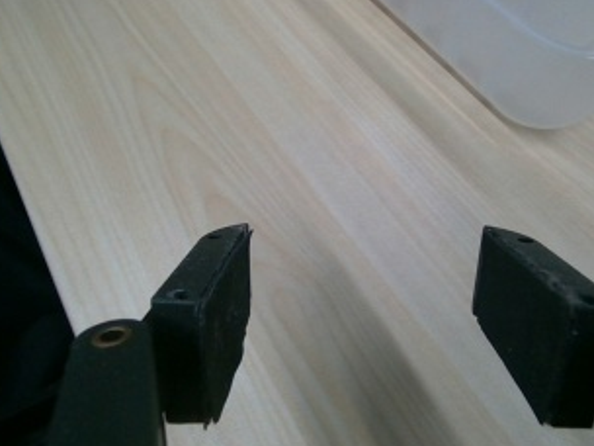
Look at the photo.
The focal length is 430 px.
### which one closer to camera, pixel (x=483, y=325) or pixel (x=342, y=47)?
pixel (x=483, y=325)

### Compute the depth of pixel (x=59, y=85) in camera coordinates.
22.1cm

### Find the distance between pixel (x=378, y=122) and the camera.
18.5cm

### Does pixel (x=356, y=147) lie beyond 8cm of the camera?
yes

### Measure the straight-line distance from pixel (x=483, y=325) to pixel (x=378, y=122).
11.3cm

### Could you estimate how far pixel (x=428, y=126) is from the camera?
18.0cm

